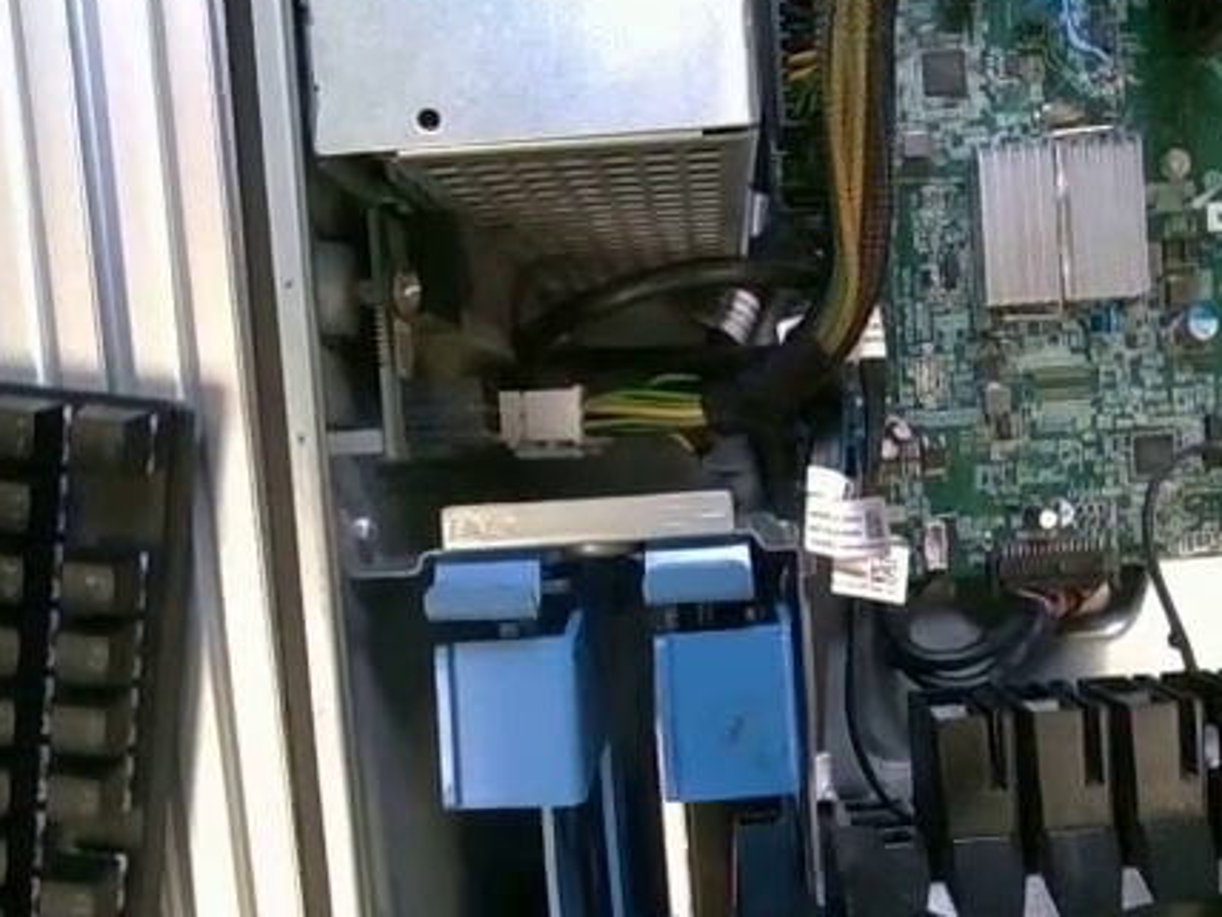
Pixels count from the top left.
What's the grasp width for the small silver heatsink @ x=1063, y=235?
0.044 m
What's the range from the camera to the small silver heatsink @ x=1063, y=235?
0.298 m
